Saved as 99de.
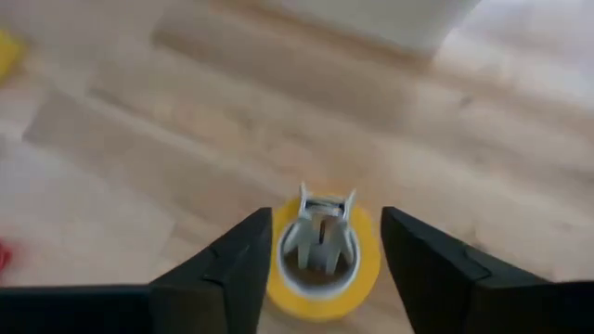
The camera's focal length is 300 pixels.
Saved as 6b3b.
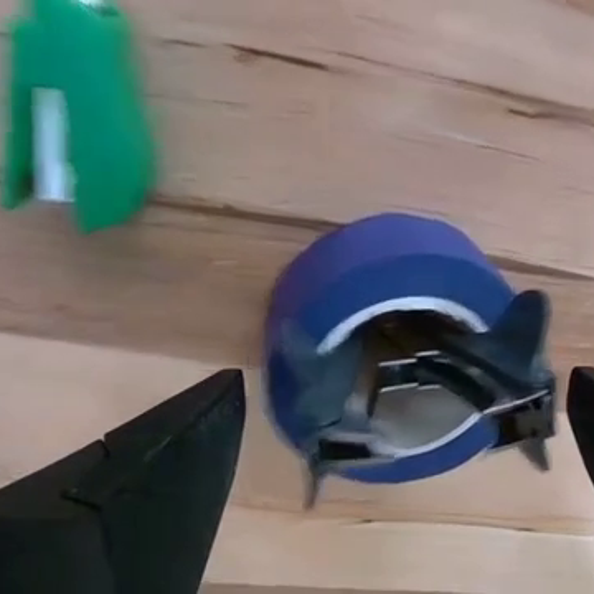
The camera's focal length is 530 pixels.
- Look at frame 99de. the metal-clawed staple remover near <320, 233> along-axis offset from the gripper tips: 3.2 centimetres
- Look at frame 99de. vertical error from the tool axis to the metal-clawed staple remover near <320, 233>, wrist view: 2.7 centimetres down
